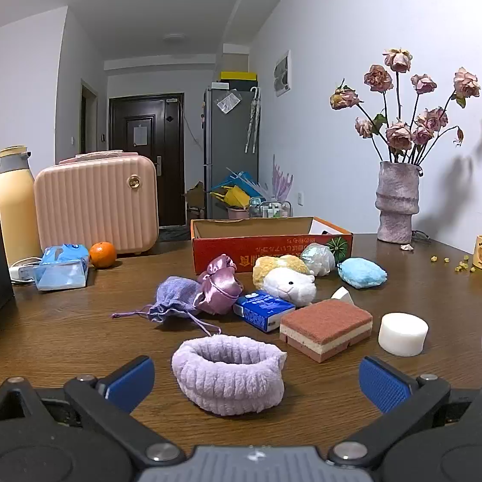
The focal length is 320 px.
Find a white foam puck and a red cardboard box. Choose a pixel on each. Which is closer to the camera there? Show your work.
White foam puck: at (401, 333), depth ≈ 33.8 cm
Red cardboard box: at (243, 239), depth ≈ 59.3 cm
Compare the depths: 33.8 < 59.3
Closer: white foam puck
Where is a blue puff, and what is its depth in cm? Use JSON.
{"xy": [361, 273], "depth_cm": 53.6}
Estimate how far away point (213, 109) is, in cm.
290.2
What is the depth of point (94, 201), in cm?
65.0
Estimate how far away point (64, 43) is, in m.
1.945
